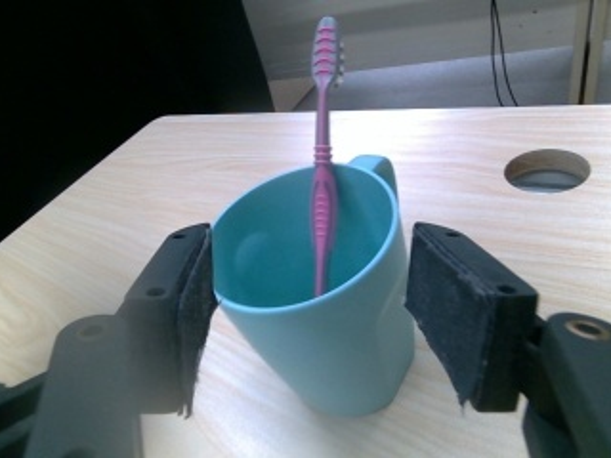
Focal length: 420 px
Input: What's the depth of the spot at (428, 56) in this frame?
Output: 1470 millimeters
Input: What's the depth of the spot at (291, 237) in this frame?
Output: 224 millimeters
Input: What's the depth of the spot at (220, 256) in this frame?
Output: 193 millimeters
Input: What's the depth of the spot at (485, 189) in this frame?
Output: 305 millimeters
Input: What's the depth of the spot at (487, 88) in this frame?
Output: 1695 millimeters
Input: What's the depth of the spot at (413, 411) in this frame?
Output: 203 millimeters
